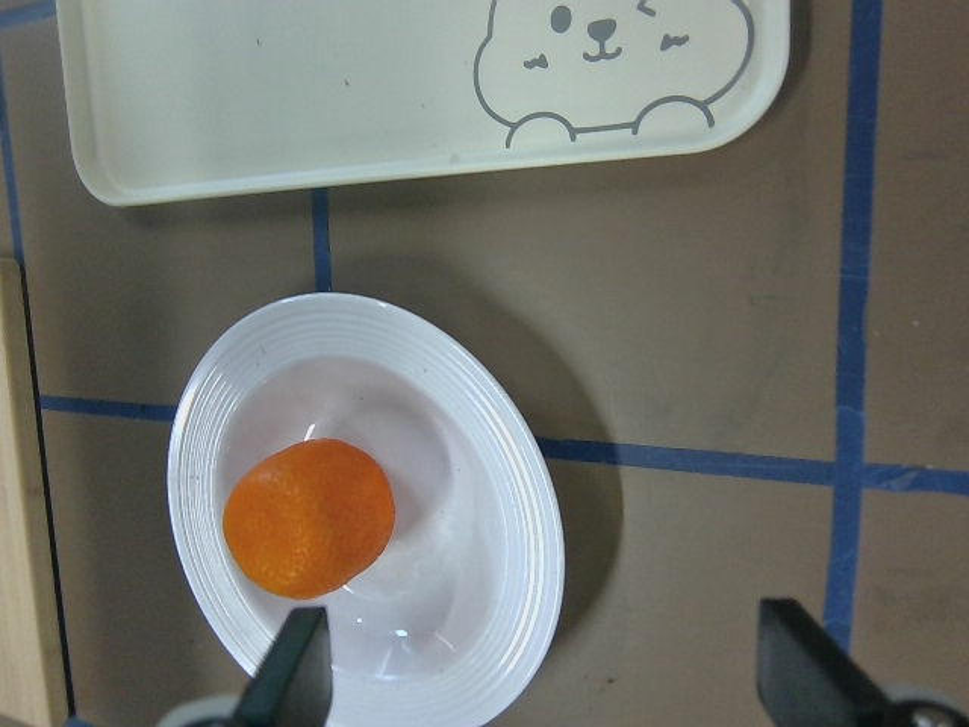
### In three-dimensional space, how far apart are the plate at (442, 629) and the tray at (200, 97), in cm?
~30.2 cm

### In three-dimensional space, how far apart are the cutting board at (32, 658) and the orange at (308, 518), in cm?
~34.3 cm

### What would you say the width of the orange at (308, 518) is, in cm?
~7.6 cm

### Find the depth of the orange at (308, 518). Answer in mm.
~303 mm

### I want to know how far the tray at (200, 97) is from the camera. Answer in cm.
~36.9 cm

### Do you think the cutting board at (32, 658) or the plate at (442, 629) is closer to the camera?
the plate

